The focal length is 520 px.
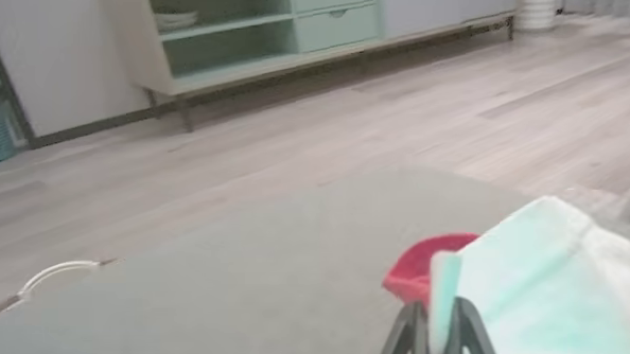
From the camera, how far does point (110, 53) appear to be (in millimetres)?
2280

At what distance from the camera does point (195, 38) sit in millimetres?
2257

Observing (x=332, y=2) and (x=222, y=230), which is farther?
(x=332, y=2)

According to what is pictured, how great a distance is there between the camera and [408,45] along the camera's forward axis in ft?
10.211

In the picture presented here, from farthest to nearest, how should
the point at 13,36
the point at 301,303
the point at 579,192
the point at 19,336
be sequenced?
the point at 13,36, the point at 579,192, the point at 19,336, the point at 301,303

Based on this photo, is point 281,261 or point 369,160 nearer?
point 281,261

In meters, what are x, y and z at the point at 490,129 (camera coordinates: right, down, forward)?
(0.576, -0.164, 1.713)

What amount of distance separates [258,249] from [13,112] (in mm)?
2035

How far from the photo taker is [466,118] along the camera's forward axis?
1.856 meters

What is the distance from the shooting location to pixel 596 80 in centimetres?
208.6

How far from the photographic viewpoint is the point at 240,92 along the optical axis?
8.592 feet

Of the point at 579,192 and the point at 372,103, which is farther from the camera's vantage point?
the point at 372,103

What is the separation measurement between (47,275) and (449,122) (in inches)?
49.51

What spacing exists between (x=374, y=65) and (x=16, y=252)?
191.1 centimetres

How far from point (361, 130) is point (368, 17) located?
0.800 meters

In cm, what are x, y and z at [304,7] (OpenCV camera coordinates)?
(-2.4, -66.3, 229.3)

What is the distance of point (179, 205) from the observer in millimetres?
1523

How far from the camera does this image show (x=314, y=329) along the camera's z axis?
11.49 inches

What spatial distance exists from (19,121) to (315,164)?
116.8 centimetres

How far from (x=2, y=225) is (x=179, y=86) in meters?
0.772

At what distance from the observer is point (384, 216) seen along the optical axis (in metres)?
0.420

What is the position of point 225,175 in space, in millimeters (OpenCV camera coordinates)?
(-257, 2, 1675)

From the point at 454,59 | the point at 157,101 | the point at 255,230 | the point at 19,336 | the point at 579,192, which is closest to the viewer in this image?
the point at 19,336
